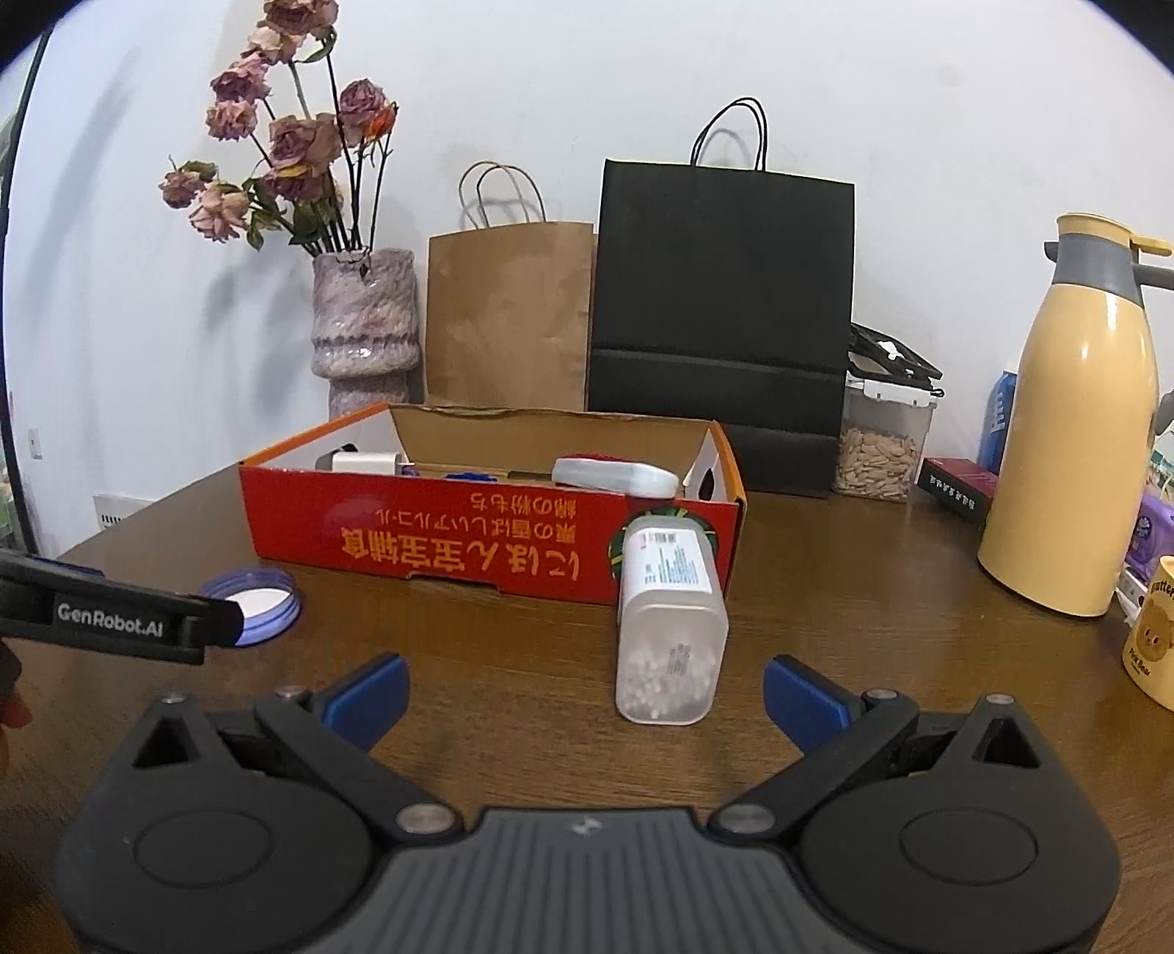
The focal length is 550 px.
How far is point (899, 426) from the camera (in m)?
0.486
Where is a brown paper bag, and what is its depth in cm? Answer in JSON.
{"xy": [507, 289], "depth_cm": 54.6}
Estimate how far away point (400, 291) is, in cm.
54.5
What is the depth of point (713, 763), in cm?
20.0
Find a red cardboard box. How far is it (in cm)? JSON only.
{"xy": [523, 534], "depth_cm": 29.8}
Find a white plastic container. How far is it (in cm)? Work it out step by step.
Position in the image: (674, 624)
Edge pixels: (618, 619), (727, 622)
Size in the image = sqrt((727 - 618)^2 + (622 - 619)^2) = 109 px
Real size ≈ 4.1 cm
Distance = focal length * real size / size in the image = 550 * 4.1 / 109 = 20.7 cm
